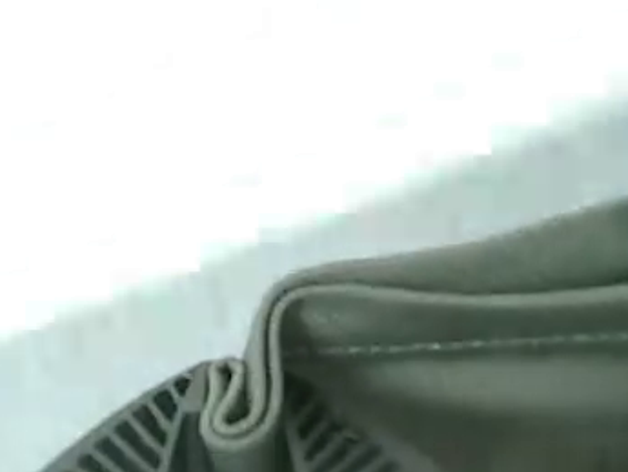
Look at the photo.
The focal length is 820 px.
the spot at pixel (339, 117) distance from lens: 0.524 meters
the spot at pixel (452, 237) distance to camera: 0.509 meters
closer one (the spot at pixel (324, 59), the spot at pixel (148, 243)): the spot at pixel (324, 59)
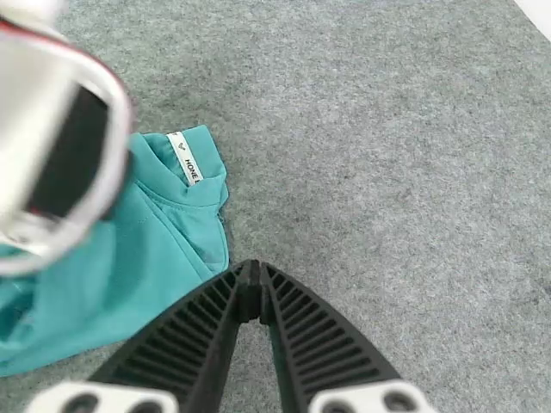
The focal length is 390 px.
the spot at pixel (315, 147) distance from lens: 0.308 meters
the spot at pixel (446, 320) distance to camera: 0.266 meters
closer one (the spot at pixel (99, 55), the spot at pixel (397, 364)): the spot at pixel (397, 364)
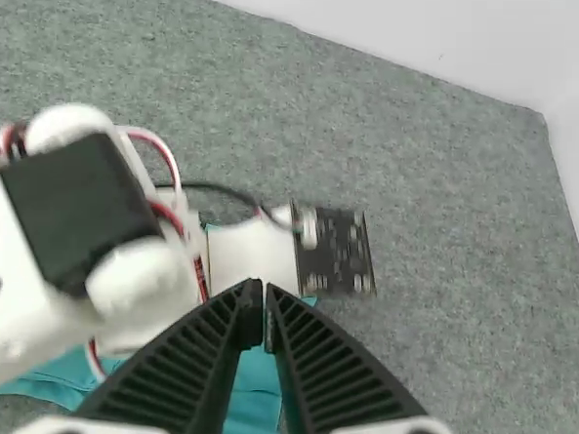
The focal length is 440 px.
the spot at pixel (9, 161) distance from lens: 0.123 meters
the spot at pixel (120, 38) distance to camera: 0.428 meters
closer one (the spot at pixel (266, 37), the spot at pixel (242, 138)): the spot at pixel (242, 138)
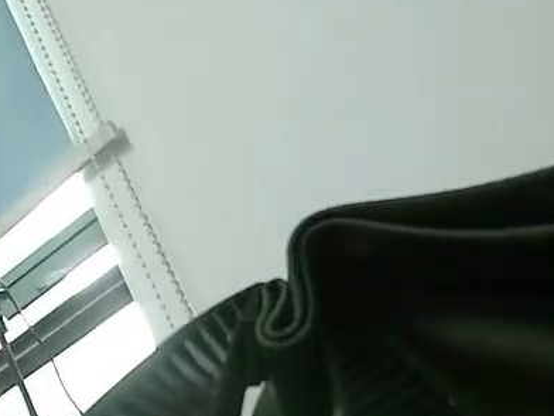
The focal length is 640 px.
the spot at pixel (55, 157) distance from lens: 0.924 meters
the spot at pixel (335, 71) distance to camera: 0.657 meters
closer one (the spot at pixel (272, 58), the spot at pixel (450, 51)): the spot at pixel (450, 51)
